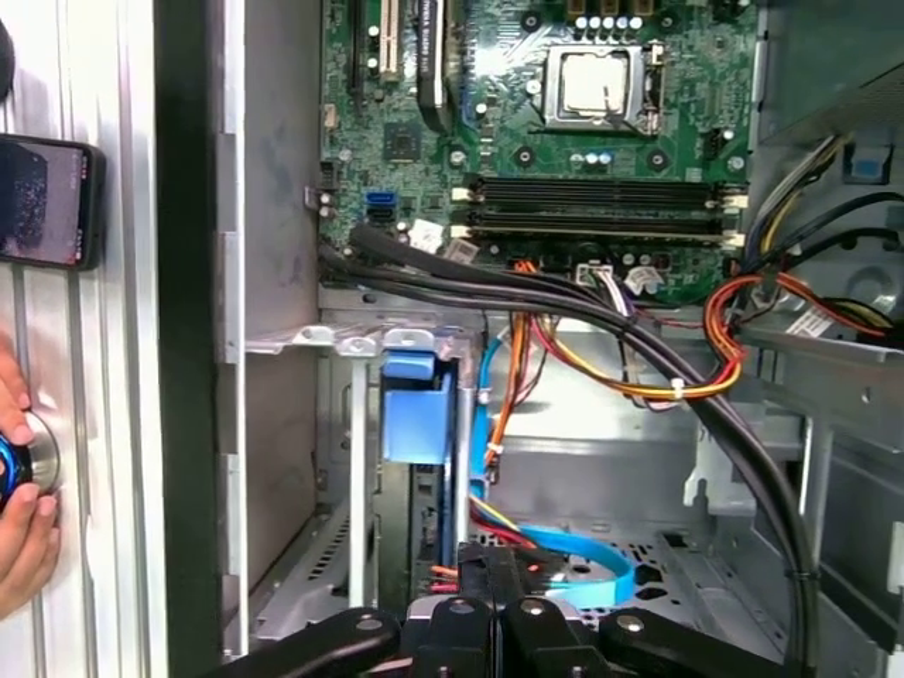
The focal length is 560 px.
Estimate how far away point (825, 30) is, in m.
0.257
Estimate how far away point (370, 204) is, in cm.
32.7
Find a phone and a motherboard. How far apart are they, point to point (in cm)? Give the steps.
Phone: pixel (51, 177), depth: about 34.8 cm
Motherboard: pixel (562, 134), depth: about 31.9 cm
Gap across the image: about 31.6 cm
Depth gap = 34.8 - 31.9 = 2.9 cm
Straight-line distance = sqrt(gap across the image^2 + depth gap^2) = sqrt(31.6^2 + 2.9^2) = 31.7 cm
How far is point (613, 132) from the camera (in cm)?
31.5
